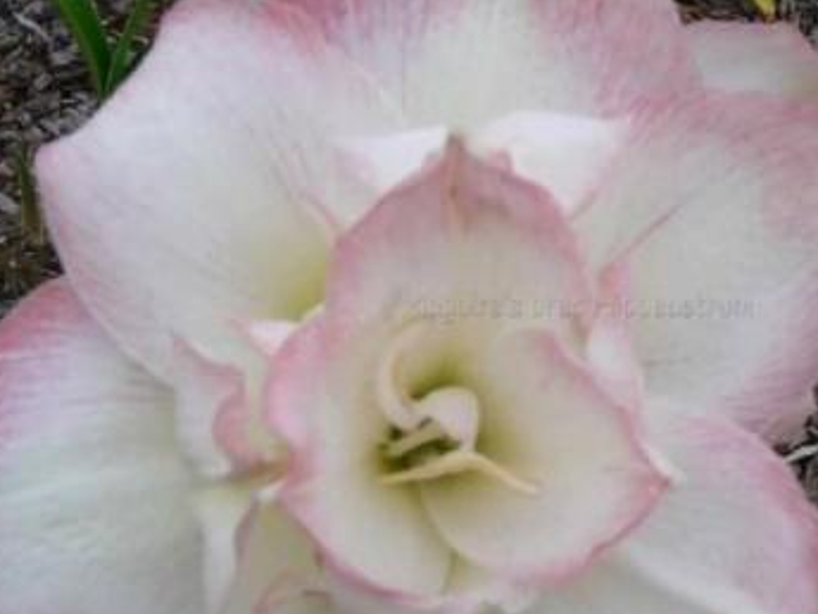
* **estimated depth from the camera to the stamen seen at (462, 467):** 427 millimetres
